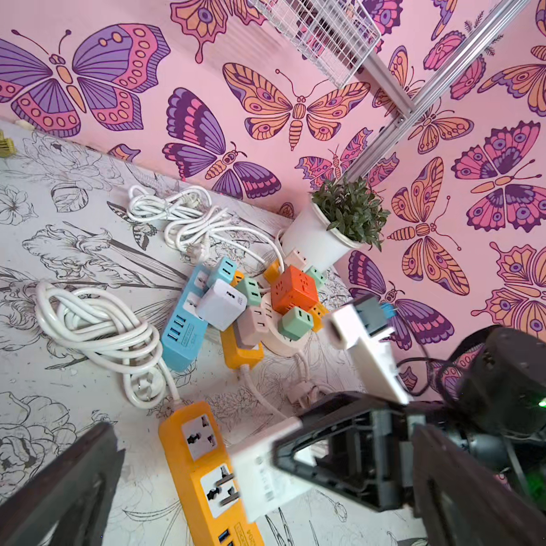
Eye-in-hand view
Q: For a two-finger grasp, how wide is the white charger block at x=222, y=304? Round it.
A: 5 centimeters.
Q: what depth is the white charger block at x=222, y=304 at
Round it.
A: 39 centimeters.
